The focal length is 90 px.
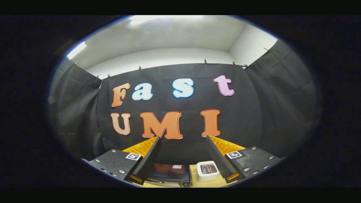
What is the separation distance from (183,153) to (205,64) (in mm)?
888

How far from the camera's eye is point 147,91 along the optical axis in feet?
2.34

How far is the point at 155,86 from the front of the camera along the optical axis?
72.0cm

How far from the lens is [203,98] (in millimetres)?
685

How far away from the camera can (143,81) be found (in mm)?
742

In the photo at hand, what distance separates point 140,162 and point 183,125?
58.5 cm

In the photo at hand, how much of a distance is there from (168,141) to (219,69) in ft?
2.74

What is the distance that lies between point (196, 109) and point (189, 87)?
20.6 centimetres

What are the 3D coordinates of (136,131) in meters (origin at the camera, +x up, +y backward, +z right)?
(-0.241, -0.651, -0.382)

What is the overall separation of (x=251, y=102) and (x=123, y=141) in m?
1.23

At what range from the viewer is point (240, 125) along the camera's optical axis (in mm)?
645

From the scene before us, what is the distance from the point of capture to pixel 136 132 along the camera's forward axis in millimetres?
649

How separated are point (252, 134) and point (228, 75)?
675 mm

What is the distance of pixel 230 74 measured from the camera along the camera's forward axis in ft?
2.47

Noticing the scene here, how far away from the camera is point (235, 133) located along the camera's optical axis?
63.0cm

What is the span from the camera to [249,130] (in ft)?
2.09

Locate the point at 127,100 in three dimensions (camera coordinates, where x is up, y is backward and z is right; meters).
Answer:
(0.051, -0.711, -0.492)

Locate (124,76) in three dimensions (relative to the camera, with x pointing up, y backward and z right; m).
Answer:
(0.342, -0.769, -0.605)
